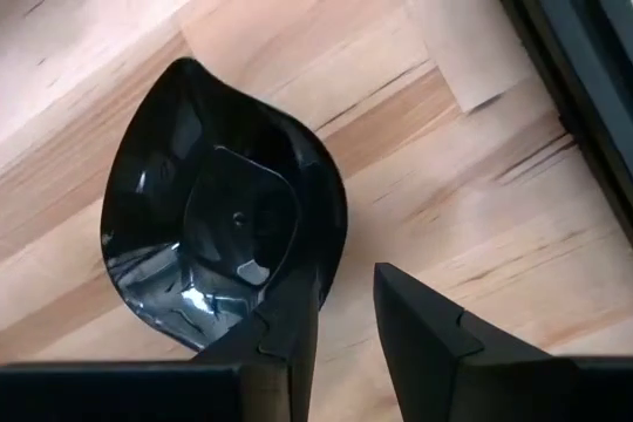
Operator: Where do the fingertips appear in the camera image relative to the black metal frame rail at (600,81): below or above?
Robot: below
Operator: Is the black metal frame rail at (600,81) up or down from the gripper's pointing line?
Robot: up
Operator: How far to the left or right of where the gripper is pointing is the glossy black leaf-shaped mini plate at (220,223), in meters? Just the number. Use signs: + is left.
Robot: 0.046
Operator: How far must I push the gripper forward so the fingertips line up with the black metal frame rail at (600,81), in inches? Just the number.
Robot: 0.8
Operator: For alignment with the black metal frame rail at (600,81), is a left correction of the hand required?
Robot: no
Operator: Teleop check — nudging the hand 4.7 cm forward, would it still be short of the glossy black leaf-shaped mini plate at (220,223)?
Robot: no
